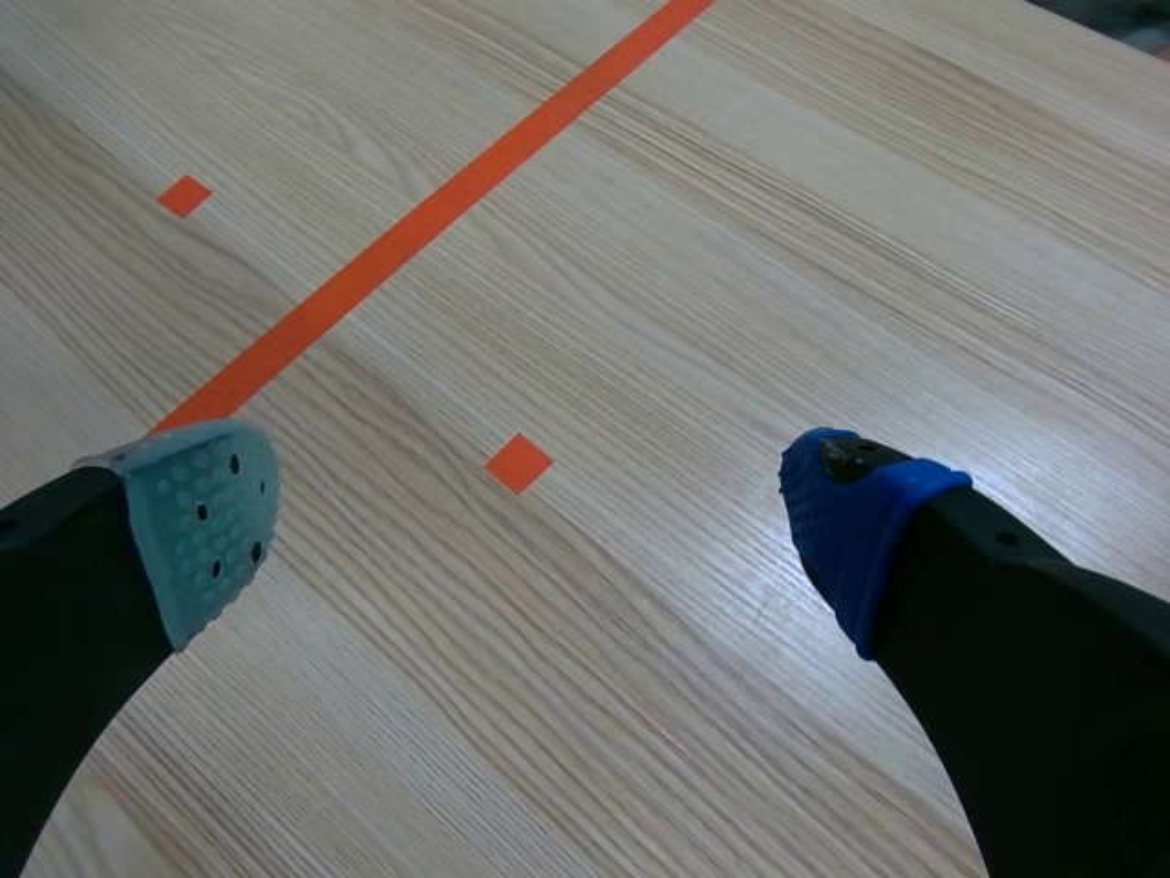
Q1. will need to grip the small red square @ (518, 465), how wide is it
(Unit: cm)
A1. The small red square @ (518, 465): about 2.0 cm.

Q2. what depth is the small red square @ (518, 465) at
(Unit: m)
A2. Estimated at 0.287 m.

